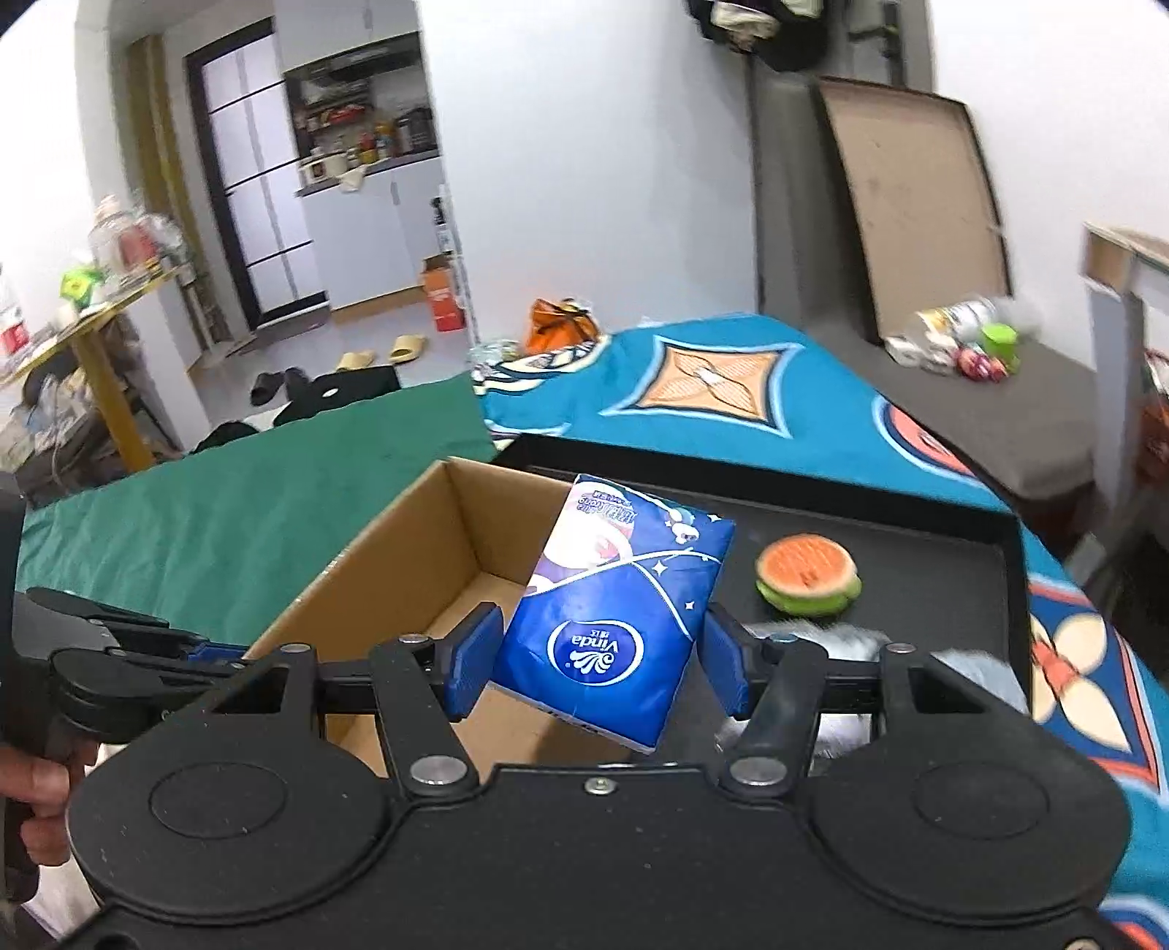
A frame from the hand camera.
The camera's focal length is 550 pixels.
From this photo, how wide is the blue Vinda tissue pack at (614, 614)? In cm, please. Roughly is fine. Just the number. 4
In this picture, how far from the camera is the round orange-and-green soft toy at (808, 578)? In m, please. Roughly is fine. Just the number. 0.30
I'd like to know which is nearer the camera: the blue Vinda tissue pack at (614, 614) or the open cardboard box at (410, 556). blue Vinda tissue pack
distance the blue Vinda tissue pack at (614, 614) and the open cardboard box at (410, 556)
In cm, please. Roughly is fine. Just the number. 23
